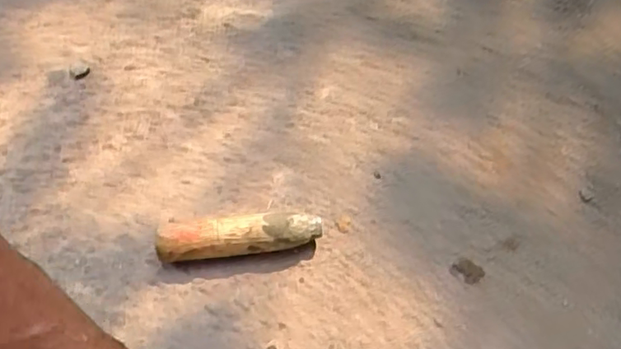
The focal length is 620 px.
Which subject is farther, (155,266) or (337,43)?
(337,43)

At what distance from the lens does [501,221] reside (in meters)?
0.571

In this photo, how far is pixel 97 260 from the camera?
53.5 cm

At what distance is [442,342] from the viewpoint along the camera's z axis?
0.501 meters

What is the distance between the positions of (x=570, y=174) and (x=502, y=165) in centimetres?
6.6

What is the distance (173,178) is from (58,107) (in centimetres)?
16.1

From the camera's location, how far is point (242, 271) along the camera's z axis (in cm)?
53.4

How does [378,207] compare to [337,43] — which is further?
[337,43]

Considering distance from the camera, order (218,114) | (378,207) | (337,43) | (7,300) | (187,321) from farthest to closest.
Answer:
(337,43), (218,114), (378,207), (187,321), (7,300)

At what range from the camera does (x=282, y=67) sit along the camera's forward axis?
26.63 inches

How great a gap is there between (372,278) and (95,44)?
41.0cm

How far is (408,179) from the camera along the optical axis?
1.954 feet

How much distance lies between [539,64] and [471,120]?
121mm

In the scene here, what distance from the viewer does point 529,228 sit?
567 millimetres

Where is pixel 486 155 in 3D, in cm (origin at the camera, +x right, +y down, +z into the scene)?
(17.6, -1.9, 61.7)

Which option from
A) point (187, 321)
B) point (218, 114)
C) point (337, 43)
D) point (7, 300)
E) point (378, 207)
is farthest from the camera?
point (337, 43)

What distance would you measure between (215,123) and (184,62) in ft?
0.321

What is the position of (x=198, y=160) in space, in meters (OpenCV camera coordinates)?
(-0.110, -0.014, 0.602)

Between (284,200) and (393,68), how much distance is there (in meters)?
0.217

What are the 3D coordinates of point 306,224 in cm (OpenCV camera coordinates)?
(-0.3, 4.2, 52.6)

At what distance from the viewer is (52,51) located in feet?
2.256

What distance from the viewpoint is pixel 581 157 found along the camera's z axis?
0.621 meters

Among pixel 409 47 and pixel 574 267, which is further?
pixel 409 47
